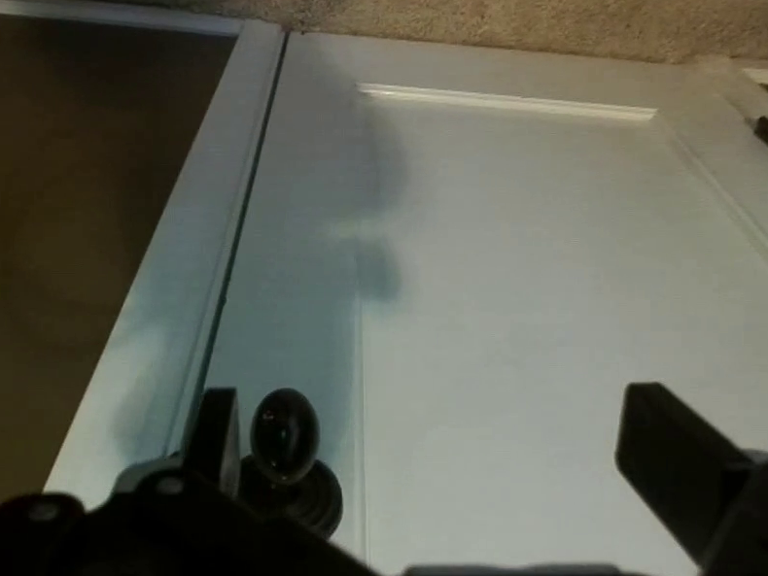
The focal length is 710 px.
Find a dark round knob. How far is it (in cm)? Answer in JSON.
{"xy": [281, 431], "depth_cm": 34.2}
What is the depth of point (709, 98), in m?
0.95
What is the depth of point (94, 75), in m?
0.86
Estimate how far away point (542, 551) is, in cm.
38.1
